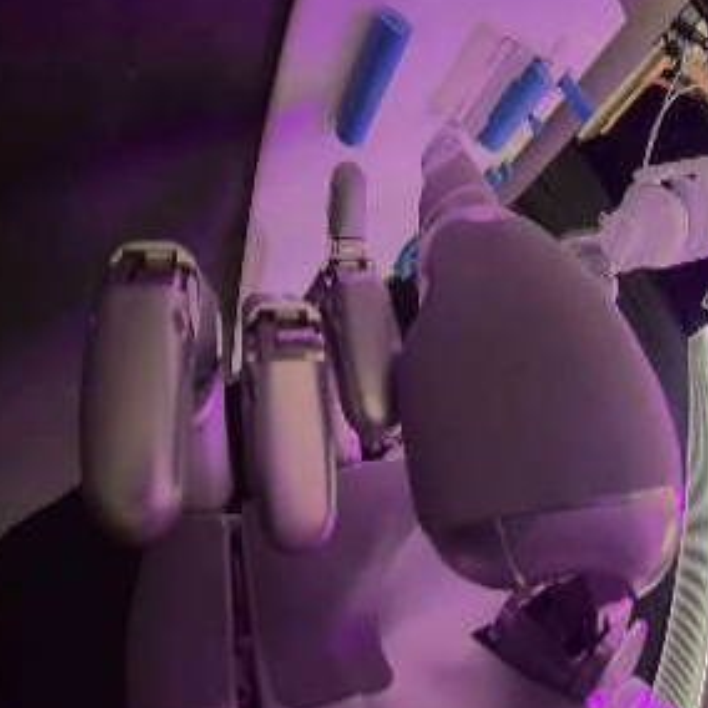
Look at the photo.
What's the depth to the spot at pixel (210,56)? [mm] 82
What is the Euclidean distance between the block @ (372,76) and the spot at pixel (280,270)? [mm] 138
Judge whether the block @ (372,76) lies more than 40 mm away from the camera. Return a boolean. true
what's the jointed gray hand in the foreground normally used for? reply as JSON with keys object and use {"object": "robotic hand", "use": "grasping and manipulating objects"}
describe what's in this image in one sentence A close-up from a robot's wrist camera shows the gray fingers and thumb of a robotic hand over a pale surface with a few blue objects on it, and part of another robotic arm or hand at the right.
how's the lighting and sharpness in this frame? There's a strong purple tint, the left side is dark, and the image is a bit soft.
